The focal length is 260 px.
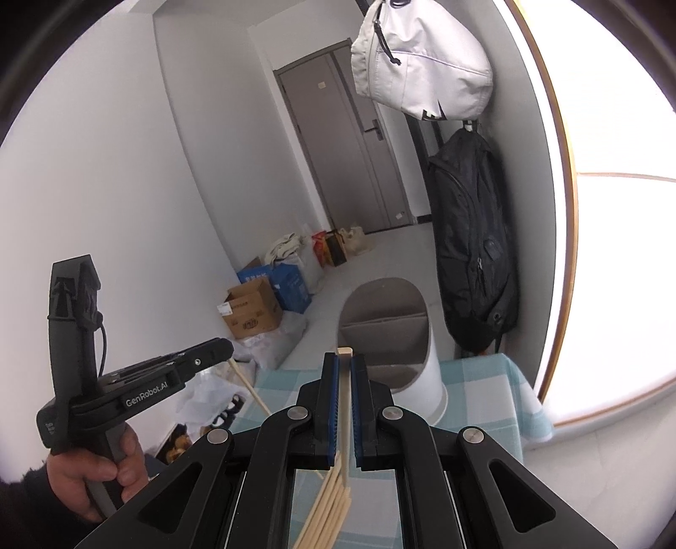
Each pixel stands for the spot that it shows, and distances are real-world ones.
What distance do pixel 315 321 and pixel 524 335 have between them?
1.16m

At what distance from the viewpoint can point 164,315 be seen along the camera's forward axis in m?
0.96

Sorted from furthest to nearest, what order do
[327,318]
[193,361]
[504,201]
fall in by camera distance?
[327,318], [504,201], [193,361]

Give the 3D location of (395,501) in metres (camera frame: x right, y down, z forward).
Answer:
(0.055, 0.230, 0.218)

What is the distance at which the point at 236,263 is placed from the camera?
1491mm

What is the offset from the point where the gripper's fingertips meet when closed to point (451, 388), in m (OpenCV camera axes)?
(0.149, 0.098, 0.203)

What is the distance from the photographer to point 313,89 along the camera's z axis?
1931 millimetres

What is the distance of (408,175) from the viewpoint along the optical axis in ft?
7.23

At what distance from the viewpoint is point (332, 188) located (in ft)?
8.15

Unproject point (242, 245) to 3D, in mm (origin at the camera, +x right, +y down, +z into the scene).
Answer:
(-658, -310, 1551)

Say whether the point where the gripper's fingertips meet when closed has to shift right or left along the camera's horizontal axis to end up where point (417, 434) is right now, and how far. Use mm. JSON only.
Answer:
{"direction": "right", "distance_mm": 20}

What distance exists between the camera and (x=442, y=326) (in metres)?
1.06

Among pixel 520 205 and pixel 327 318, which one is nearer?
pixel 520 205

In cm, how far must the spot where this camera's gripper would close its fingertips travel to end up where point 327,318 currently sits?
132.4

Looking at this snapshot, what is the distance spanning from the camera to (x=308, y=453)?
2.54 inches

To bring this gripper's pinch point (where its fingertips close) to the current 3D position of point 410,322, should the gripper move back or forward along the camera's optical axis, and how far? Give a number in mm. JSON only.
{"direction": "forward", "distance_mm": 145}

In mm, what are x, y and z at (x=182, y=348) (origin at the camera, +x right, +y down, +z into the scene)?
(-761, 254, 1029)

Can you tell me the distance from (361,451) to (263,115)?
8.213 ft

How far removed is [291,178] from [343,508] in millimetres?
2424

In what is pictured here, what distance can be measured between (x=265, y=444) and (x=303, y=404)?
0.086 feet

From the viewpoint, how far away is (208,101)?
4.060 feet

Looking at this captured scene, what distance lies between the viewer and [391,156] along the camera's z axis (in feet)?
7.06

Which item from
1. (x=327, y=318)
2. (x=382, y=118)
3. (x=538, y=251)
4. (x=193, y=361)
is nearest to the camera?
(x=193, y=361)

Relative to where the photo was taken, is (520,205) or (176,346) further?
(176,346)

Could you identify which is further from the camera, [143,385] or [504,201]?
[504,201]

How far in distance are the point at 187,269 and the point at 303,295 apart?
0.72m
